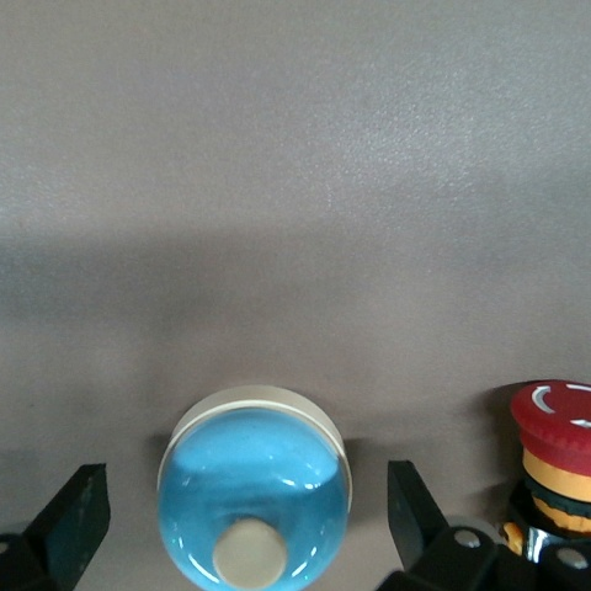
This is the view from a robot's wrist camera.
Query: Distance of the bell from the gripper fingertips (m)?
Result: approx. 0.033 meters
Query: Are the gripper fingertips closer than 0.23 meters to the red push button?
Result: yep
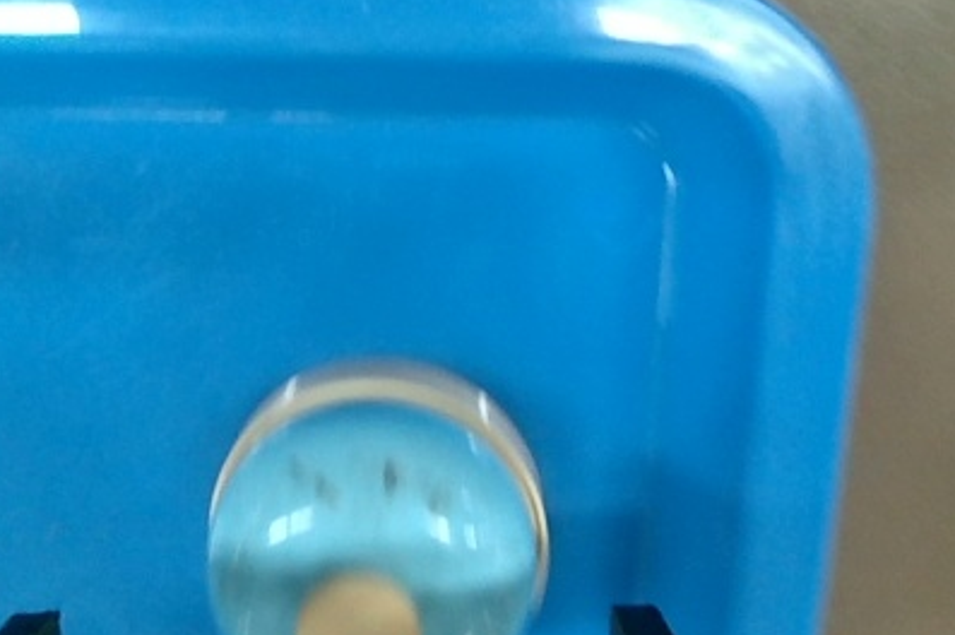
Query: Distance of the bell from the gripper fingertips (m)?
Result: approx. 0.028 meters
